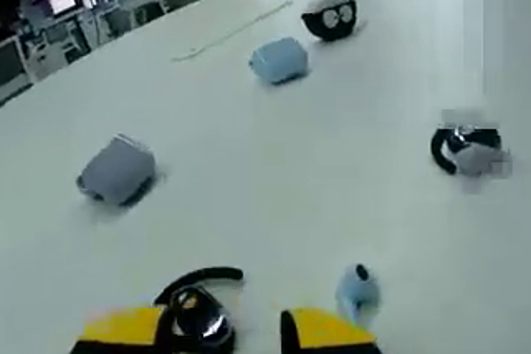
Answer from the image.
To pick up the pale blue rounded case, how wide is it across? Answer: ~5.5 cm
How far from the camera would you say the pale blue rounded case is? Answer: ~31.4 cm
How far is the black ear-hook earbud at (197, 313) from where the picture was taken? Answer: ~12.2 cm
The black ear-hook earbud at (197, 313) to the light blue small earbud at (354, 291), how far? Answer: ~6.0 cm
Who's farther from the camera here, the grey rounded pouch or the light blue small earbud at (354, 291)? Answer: the grey rounded pouch
